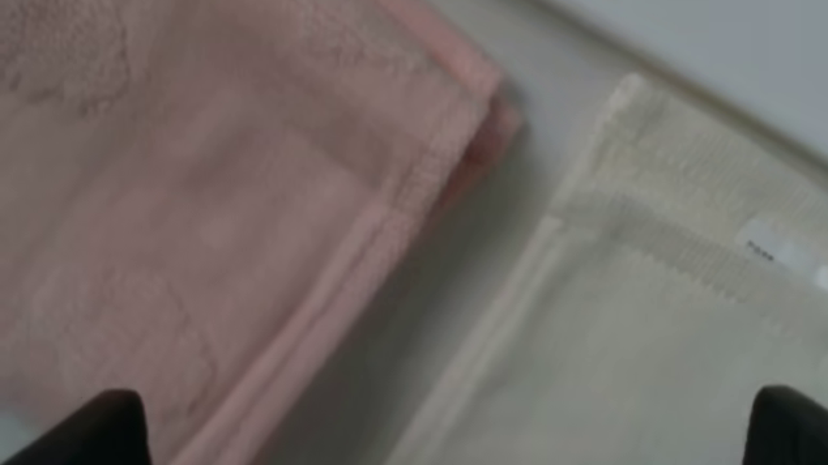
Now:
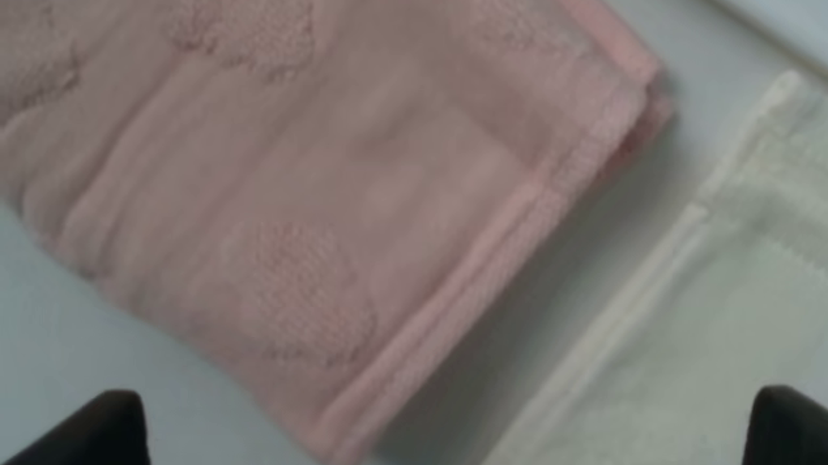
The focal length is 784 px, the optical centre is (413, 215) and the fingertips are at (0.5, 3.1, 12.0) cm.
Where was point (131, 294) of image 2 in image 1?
out of view
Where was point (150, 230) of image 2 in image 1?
out of view
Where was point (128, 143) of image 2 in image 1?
out of view
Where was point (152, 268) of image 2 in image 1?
out of view
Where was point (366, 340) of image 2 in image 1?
[205, 390]
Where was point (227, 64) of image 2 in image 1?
[34, 99]
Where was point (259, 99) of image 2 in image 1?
[70, 135]
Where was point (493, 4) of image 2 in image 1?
[317, 19]
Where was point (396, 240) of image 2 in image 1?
[236, 277]
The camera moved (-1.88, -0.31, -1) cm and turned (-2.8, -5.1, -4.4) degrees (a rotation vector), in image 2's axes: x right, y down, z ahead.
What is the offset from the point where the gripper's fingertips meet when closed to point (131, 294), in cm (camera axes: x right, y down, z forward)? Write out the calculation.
Same point in image 1: out of view, so can't triangulate
Estimated depth: about 18.5 cm
Right of the camera = (x - centre x) * depth / focal length = (131 - 413) * 18.5 / 784 = -6.7 cm
Down from the camera = (y - centre y) * depth / focal length = (294 - 215) * 18.5 / 784 = 1.9 cm
Offset = (right, down, depth) - fingertips = (-6.7, 1.9, 18.5) - (0.5, 3.1, 12.0) = (-7.2, -1.2, 6.5) cm
Is that point where the fingertips would close? no
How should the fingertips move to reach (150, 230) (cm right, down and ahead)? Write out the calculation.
Same point in image 1: out of view, so can't triangulate
Estimated depth: about 18.0 cm
Right of the camera = (x - centre x) * depth / focal length = (150 - 413) * 18.0 / 784 = -6.0 cm
Down from the camera = (y - centre y) * depth / focal length = (230 - 215) * 18.0 / 784 = 0.3 cm
Offset = (right, down, depth) - fingertips = (-6.0, 0.3, 18.0) - (0.5, 3.1, 12.0) = (-6.5, -2.8, 6.0) cm
Is that point where the fingertips would close? no
